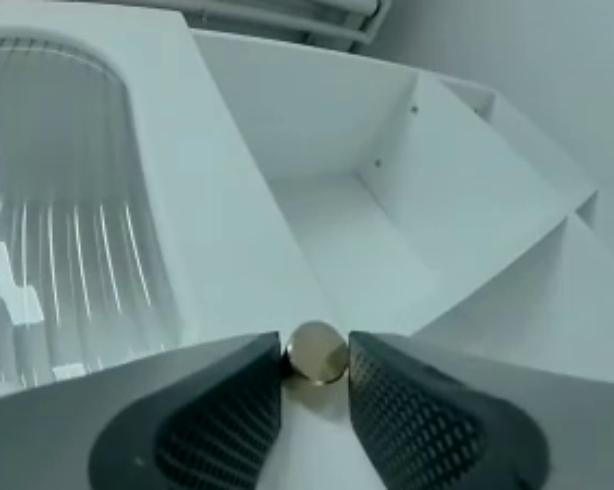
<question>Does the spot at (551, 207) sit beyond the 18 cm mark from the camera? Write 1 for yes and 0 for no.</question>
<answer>1</answer>
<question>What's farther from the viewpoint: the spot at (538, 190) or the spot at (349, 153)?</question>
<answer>spot at (349, 153)</answer>
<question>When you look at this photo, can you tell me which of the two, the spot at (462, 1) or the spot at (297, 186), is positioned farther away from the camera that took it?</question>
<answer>spot at (462, 1)</answer>
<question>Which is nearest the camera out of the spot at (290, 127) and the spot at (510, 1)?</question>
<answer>spot at (290, 127)</answer>
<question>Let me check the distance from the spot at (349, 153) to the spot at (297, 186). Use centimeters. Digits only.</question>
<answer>11.7</answer>
